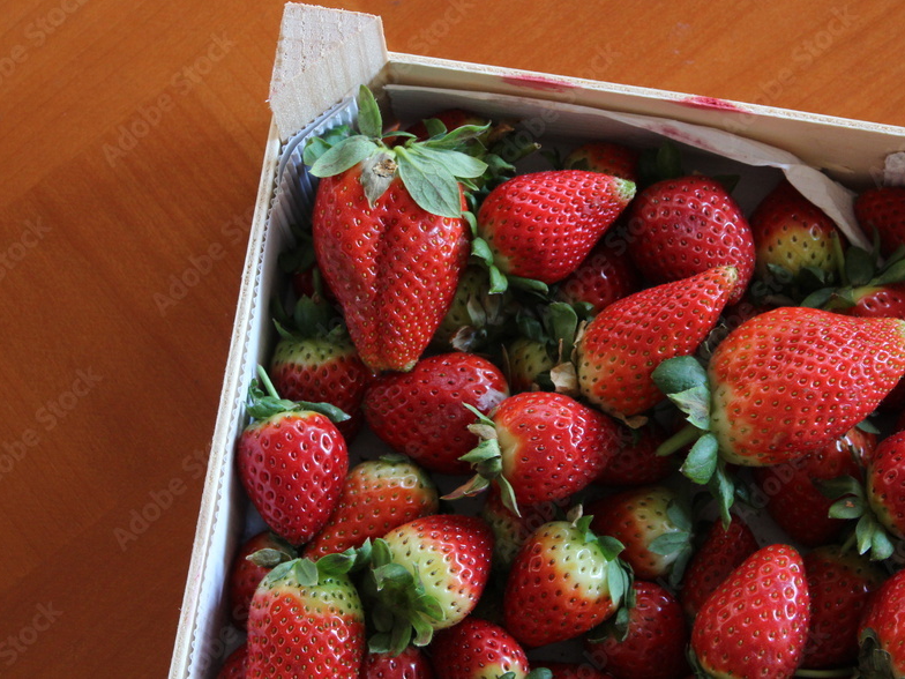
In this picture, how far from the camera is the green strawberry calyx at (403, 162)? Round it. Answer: approximately 37 centimetres
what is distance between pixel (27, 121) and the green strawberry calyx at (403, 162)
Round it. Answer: approximately 14 centimetres
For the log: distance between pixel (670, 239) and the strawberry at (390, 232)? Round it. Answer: approximately 7 centimetres
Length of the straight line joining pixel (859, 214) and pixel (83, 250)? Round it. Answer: approximately 21 centimetres
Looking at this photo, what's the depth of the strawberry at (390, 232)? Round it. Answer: approximately 37 centimetres
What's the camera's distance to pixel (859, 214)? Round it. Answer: approximately 40 centimetres
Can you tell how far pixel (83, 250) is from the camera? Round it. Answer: approximately 44 centimetres
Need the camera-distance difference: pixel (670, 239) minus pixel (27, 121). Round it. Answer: approximately -6 centimetres
